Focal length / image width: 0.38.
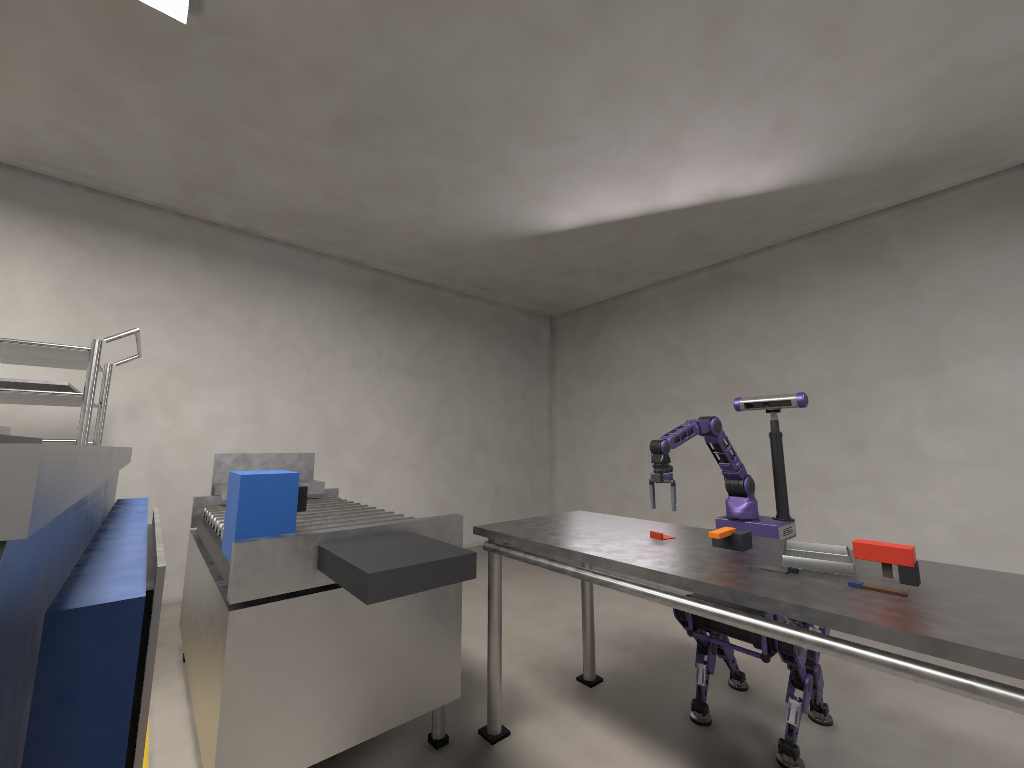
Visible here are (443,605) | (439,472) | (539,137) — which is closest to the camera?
(443,605)

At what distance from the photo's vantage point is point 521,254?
4.46 metres

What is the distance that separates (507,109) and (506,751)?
3270mm

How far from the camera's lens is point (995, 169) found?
3.10 metres

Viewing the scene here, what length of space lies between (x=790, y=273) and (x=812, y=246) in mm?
287

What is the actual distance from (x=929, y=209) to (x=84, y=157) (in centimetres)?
642.2

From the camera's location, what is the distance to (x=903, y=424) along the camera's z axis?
3.39m

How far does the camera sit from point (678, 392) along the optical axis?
487.4 centimetres

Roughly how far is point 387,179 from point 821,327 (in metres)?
4.01

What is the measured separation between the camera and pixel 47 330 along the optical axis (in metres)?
3.06

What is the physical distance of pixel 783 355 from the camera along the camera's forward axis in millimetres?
4088

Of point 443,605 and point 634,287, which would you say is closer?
point 443,605

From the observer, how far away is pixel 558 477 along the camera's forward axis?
616.5cm

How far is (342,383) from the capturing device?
4403 mm

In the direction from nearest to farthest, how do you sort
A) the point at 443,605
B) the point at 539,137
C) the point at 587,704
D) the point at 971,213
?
1. the point at 443,605
2. the point at 587,704
3. the point at 539,137
4. the point at 971,213

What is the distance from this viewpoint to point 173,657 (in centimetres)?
246.4

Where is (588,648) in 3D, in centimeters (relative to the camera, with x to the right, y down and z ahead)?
(40.3, 139.3, 220.7)

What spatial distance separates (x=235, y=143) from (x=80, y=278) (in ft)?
5.57

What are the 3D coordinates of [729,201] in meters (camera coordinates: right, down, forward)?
(1.818, -1.526, 3.502)

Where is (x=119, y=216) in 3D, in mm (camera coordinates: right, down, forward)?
(-3184, -1359, 3398)

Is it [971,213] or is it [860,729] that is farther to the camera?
[971,213]

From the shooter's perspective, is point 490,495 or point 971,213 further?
point 490,495

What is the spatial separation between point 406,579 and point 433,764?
101.2 cm
